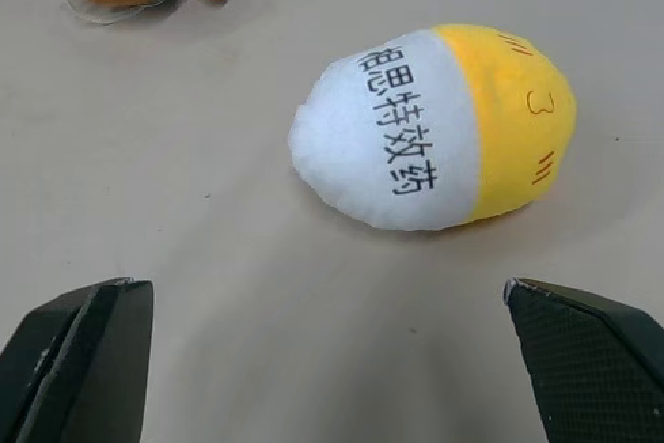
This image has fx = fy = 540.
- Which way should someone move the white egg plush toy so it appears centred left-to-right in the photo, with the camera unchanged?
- Left
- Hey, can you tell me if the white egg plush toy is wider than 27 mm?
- Yes
